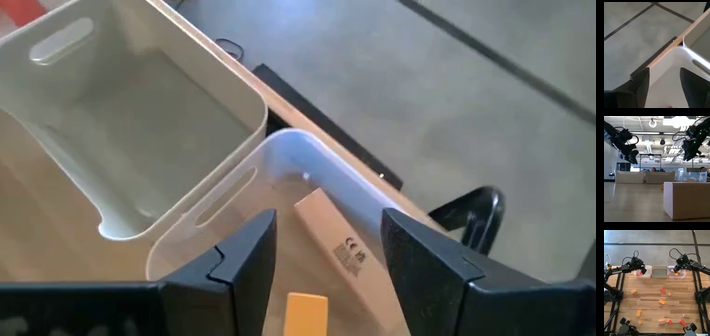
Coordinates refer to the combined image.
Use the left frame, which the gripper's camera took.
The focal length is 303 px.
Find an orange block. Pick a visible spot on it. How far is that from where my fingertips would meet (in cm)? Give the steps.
Where the fingertips would meet: pixel (332, 220), depth ≈ 10.9 cm
Orange block: pixel (305, 313), depth ≈ 21.4 cm
Ahead = object depth - fingertip depth = 21.4 - 10.9 = 10.5 cm
Right of the fingertips ≈ -0.9 cm
Down from the fingertips ≈ 8.4 cm
Straight-line distance = √(ahead² + right² + down²) = √(10.5² + (-0.9)² + 8.4²) = 13.5 cm
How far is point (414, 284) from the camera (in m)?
0.08
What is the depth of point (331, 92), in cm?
133.5
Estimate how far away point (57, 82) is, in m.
0.27
